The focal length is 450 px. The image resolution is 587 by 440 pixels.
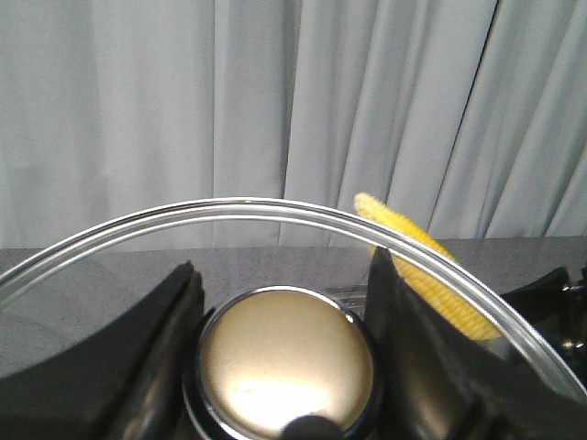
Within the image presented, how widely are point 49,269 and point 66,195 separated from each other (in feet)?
1.87

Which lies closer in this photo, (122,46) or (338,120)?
(122,46)

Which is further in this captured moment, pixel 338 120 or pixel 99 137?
pixel 338 120

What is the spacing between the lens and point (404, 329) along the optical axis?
9.5 cm

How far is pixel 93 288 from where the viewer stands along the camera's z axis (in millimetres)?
651

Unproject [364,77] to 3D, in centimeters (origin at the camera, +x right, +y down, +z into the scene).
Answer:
(10.7, -18.6, 68.5)

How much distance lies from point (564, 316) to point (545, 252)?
0.67 m

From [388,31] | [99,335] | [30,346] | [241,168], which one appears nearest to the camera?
[99,335]

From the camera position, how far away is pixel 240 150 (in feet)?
2.27

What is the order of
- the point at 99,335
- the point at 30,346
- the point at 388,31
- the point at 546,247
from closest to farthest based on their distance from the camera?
the point at 99,335 < the point at 30,346 < the point at 388,31 < the point at 546,247

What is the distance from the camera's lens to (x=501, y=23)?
2.220 ft

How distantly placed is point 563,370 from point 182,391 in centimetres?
13.4

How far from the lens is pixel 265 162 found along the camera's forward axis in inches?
28.18

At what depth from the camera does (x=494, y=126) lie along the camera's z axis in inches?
30.38

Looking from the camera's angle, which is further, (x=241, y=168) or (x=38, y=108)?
(x=241, y=168)

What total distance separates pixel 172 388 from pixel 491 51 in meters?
0.74

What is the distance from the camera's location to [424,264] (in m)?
0.20

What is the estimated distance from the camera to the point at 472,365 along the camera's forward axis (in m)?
0.07

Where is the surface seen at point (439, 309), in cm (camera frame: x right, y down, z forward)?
(8.6, 6.5, 26.8)

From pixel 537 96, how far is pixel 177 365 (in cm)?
82.5

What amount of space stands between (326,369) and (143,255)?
694 millimetres

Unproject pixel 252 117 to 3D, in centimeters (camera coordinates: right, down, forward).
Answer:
(-6.2, -12.3, 67.4)

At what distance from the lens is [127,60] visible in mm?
614
